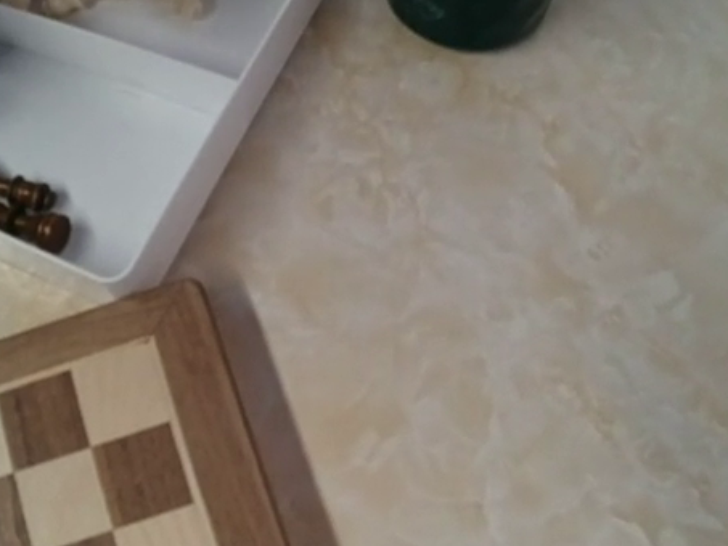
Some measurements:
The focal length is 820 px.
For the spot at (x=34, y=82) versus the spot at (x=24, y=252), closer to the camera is the spot at (x=24, y=252).
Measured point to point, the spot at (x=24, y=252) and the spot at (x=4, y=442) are 0.073 metres apart.
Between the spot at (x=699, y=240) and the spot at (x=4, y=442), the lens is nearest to the spot at (x=4, y=442).
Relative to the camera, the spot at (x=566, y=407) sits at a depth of 0.317 metres.
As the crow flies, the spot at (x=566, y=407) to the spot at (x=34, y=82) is 0.280 metres.
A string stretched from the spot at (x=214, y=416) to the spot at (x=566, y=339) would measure 0.143 metres.
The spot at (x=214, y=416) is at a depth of 0.285 metres.
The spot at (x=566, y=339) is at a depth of 0.328 metres.
